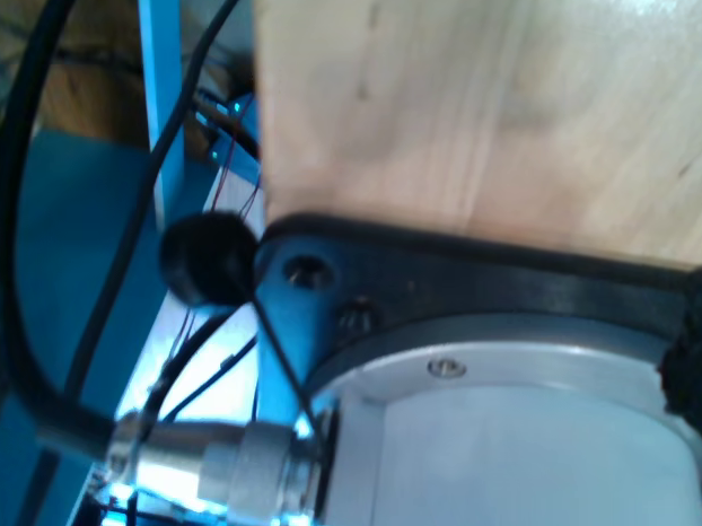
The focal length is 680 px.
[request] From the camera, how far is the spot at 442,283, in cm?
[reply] 15.2 cm from the camera.
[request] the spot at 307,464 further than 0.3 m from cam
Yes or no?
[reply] no
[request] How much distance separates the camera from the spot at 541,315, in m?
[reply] Roughly 0.146 m.
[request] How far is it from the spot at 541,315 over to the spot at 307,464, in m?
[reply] About 0.063 m.
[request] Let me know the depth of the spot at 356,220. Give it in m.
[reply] Somewhere near 0.149 m.
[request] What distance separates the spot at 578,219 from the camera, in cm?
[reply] 14.0 cm or so.
